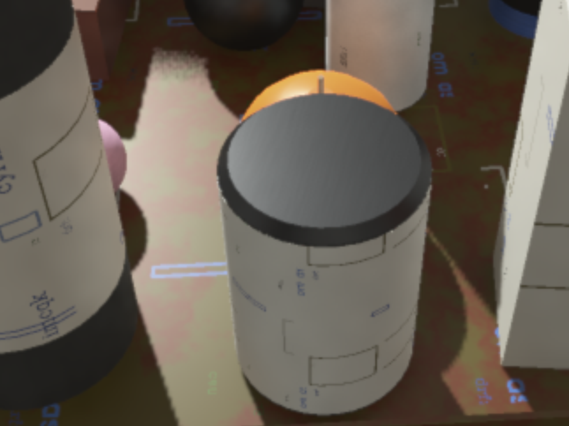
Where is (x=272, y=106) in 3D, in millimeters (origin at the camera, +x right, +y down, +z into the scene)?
(-4, -38, 359)

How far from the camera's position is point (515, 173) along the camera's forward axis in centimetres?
39.4

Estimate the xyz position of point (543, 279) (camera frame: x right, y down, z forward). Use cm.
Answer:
(9.6, 2.4, 36.8)

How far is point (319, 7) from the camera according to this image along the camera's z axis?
584mm

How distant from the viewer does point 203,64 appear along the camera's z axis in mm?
551

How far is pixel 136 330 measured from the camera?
1.409 ft

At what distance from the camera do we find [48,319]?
369 mm

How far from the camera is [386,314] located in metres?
0.36

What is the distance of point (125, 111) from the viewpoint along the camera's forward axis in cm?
52.6

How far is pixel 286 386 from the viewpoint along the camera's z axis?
1.260 ft

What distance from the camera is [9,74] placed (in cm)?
29.3

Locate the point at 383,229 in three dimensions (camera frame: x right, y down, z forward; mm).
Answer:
(32, 5, 322)
